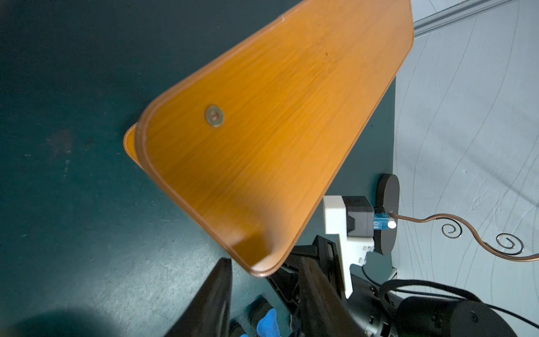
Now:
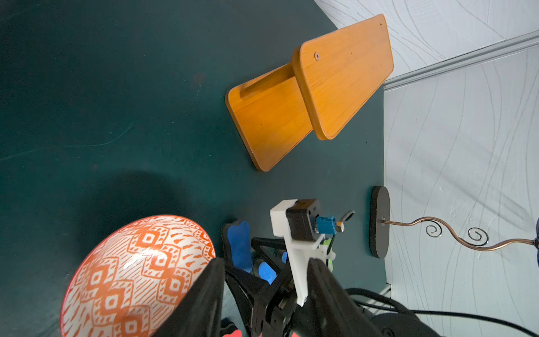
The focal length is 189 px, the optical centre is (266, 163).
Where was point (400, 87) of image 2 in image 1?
[420, 36]
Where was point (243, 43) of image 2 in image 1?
[146, 43]
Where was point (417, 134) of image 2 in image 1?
[438, 103]
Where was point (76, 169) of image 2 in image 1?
out of view
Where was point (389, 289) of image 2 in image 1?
[396, 273]
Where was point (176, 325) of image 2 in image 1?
on the gripper
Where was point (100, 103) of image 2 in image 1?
out of view
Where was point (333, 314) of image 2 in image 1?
on the gripper
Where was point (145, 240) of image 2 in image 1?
out of view
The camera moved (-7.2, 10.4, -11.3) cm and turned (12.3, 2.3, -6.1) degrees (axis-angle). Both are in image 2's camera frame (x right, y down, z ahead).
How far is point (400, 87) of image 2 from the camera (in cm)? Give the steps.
In image 1: (420, 36)
Lens distortion: small, but non-square pixels can throw off triangulation
Estimated depth ≈ 71.0 cm
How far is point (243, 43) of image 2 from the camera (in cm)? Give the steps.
In image 1: (146, 43)
Lens distortion: small, but non-square pixels can throw off triangulation
Estimated depth ≈ 30.4 cm
